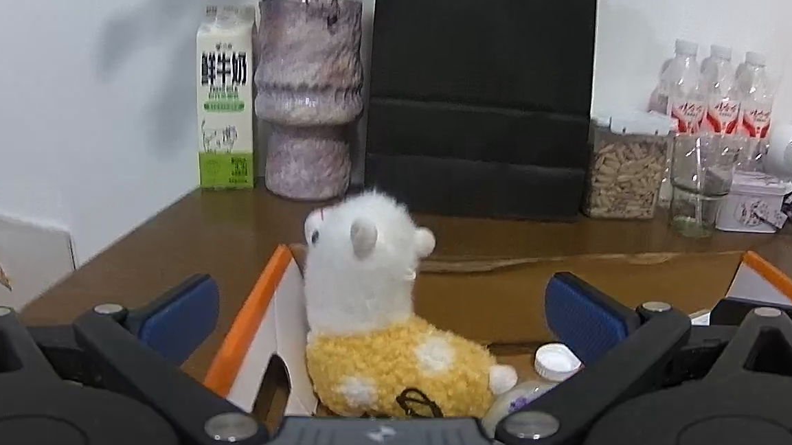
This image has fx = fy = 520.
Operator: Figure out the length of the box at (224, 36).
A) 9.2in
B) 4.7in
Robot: A
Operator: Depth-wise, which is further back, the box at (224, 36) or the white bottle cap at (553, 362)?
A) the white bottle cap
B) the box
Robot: B
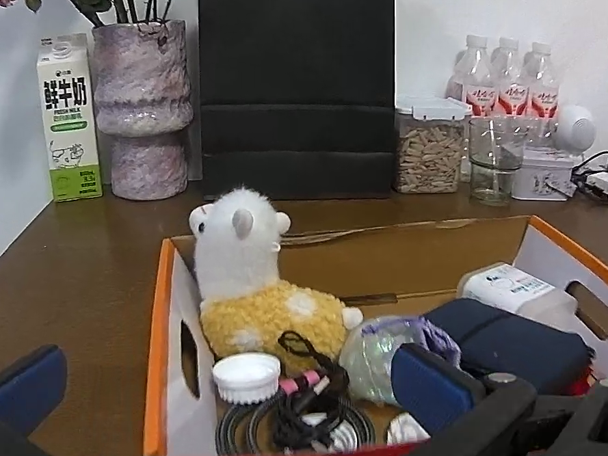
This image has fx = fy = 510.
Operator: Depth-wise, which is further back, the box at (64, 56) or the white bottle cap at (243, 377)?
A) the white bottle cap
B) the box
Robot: B
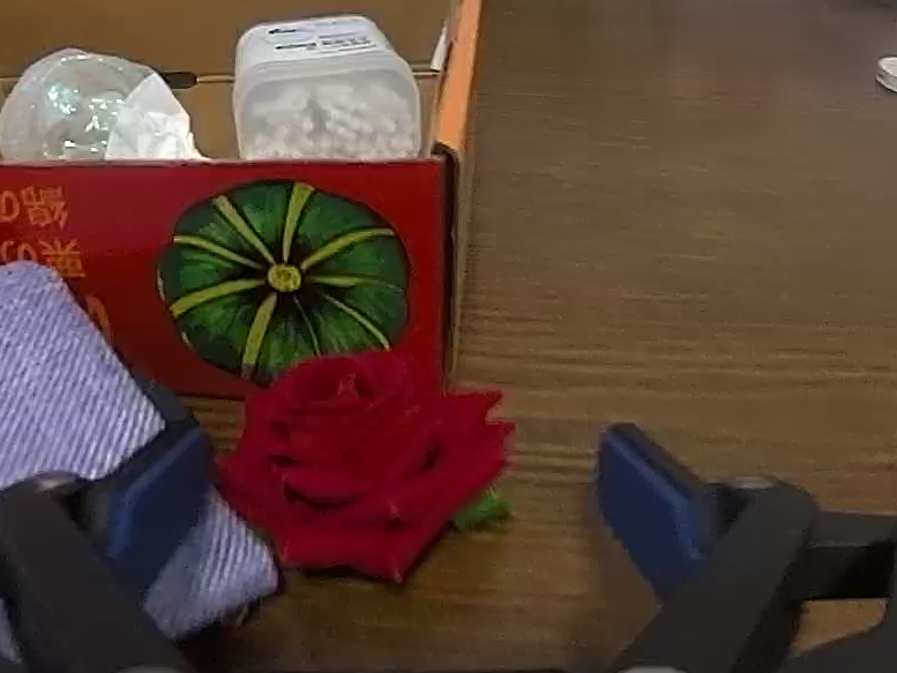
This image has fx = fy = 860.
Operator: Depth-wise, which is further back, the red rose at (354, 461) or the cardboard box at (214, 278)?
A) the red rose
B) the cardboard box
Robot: B
